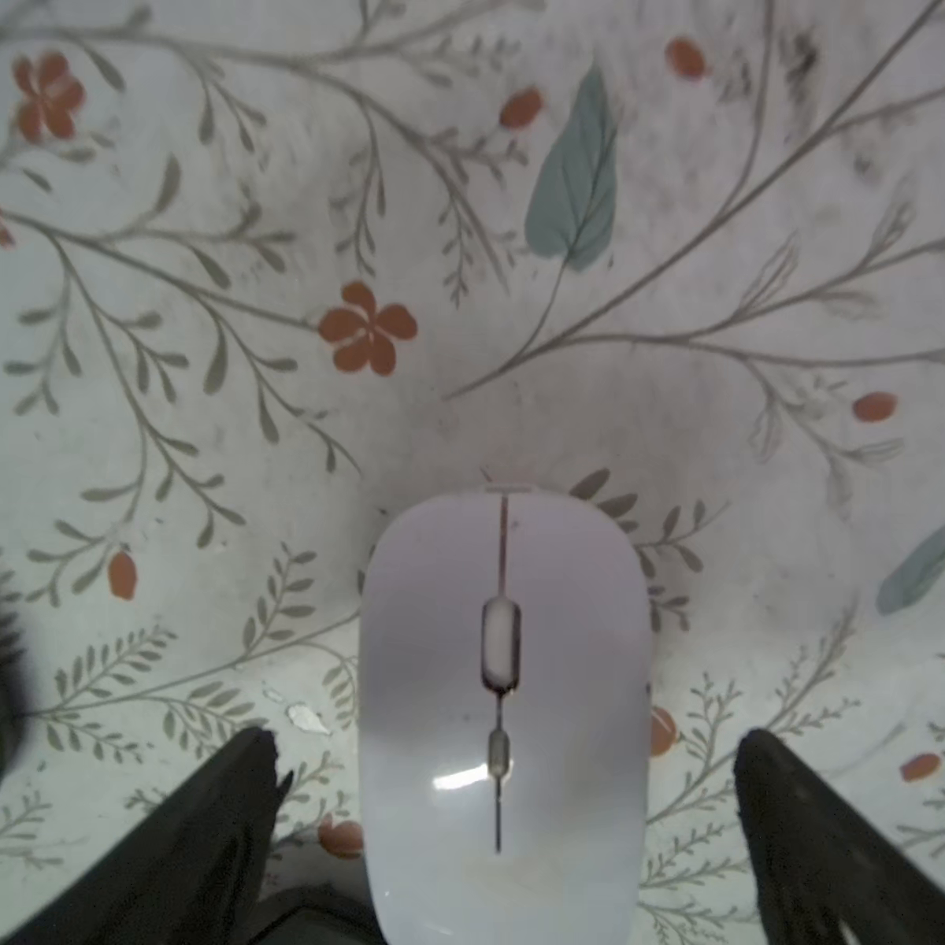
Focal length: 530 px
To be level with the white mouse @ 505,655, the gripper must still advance 8 mm.
